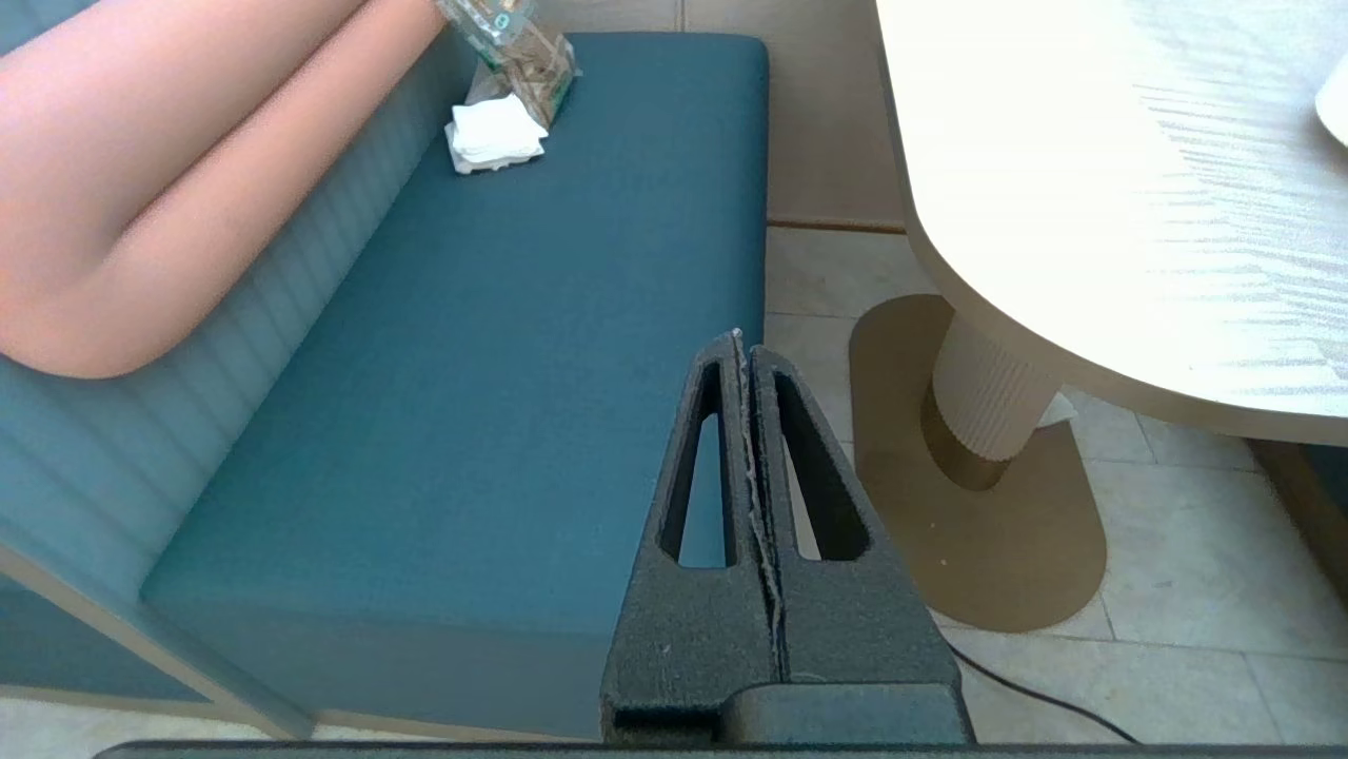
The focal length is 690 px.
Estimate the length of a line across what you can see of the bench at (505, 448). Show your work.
True size ≈ 128.7 cm
Endpoints: (334, 712), (764, 49)
Apparent size = √((764 − 334)² + (712 − 49)²) = 790 px
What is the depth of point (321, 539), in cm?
63.0
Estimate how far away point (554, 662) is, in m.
0.63
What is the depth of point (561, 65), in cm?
114.0
